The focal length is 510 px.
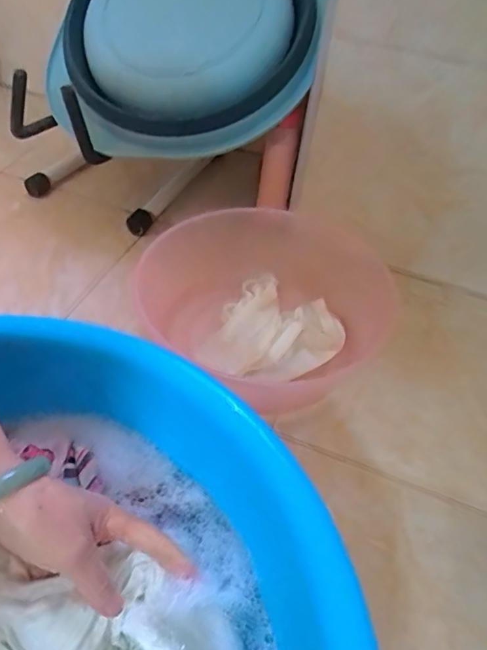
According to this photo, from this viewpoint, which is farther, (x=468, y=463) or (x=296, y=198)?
(x=296, y=198)

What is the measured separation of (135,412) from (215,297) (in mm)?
261

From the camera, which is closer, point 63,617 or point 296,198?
point 63,617

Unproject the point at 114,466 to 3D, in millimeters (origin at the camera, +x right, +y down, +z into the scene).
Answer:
(-104, 114, 404)

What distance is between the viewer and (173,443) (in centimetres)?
40.6

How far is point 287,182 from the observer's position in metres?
0.769

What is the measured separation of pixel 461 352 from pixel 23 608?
586 mm

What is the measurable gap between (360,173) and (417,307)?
7.87 inches

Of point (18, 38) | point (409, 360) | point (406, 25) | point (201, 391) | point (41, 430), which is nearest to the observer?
point (201, 391)

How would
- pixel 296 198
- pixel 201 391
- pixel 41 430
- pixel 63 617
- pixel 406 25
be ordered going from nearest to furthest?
pixel 63 617 → pixel 201 391 → pixel 41 430 → pixel 406 25 → pixel 296 198

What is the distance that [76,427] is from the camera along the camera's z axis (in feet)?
1.403

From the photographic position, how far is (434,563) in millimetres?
474

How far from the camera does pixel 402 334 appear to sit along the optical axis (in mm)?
675

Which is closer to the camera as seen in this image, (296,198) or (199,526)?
(199,526)

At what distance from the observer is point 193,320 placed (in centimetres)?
63.5

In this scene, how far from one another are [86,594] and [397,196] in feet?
2.003

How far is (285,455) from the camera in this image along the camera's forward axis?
0.342 metres

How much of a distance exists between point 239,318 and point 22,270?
1.072 feet

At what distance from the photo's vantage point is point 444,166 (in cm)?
65.6

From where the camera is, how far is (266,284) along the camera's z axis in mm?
673

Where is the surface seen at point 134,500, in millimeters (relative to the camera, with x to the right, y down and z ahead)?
(-86, 139, 396)

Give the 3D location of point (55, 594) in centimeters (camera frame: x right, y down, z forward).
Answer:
(-12.1, 17.4, 32.0)

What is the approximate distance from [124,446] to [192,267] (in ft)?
0.979
